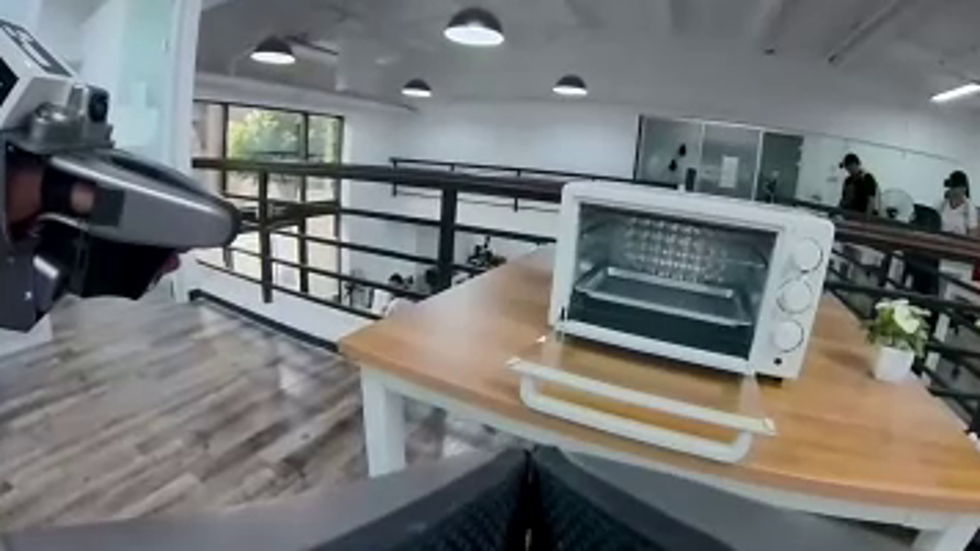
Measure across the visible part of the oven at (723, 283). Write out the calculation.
True size ≈ 42.8 cm
Edge pixels: (555, 257), (819, 298)
Apparent size = √((819 - 555)² + (298 - 257)²) = 267 px
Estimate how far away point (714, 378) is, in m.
0.630
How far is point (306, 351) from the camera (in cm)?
206.4
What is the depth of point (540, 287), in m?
1.017
